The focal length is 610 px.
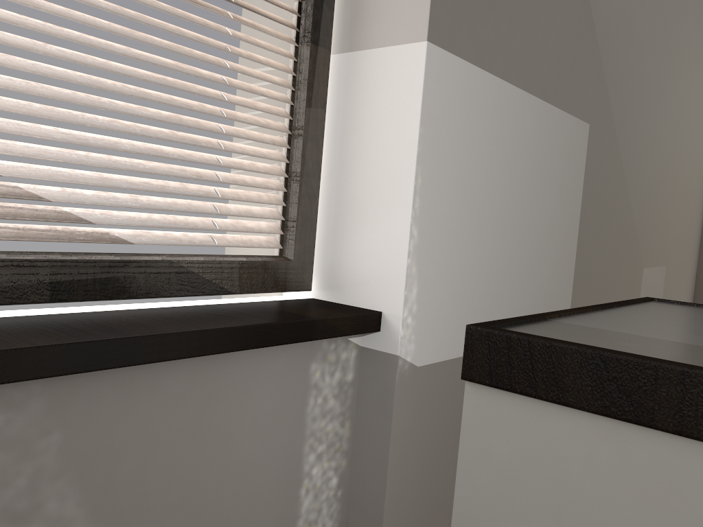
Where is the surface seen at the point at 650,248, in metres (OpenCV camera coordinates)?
(1.51, -0.08, 3.07)

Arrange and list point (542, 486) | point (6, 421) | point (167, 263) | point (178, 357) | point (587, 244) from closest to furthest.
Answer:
point (542, 486), point (6, 421), point (178, 357), point (167, 263), point (587, 244)

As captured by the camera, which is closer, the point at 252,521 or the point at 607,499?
the point at 607,499

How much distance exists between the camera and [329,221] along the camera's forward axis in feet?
5.10

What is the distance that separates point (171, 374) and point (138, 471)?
0.56 feet

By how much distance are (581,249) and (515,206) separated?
0.62 m

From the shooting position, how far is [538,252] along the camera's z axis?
6.50 feet

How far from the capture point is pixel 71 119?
1077 mm

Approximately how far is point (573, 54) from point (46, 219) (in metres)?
1.72

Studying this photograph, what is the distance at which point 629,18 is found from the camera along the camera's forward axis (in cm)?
243

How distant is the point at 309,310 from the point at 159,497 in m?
0.49

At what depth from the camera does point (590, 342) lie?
57 cm

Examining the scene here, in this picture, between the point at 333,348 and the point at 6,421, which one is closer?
the point at 6,421

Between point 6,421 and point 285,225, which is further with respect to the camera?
point 285,225

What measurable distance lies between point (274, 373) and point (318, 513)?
15.9 inches

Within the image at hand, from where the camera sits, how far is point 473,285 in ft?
5.46

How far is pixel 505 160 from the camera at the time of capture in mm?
1732

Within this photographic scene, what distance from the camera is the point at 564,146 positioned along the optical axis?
2.06m

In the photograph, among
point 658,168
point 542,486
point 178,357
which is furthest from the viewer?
point 658,168

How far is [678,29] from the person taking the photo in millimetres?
3027

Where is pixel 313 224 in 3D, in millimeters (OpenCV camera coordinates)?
(-96, -100, 1537)

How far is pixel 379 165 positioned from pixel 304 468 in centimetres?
72

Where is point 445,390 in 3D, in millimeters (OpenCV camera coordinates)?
(250, 337, 1609)
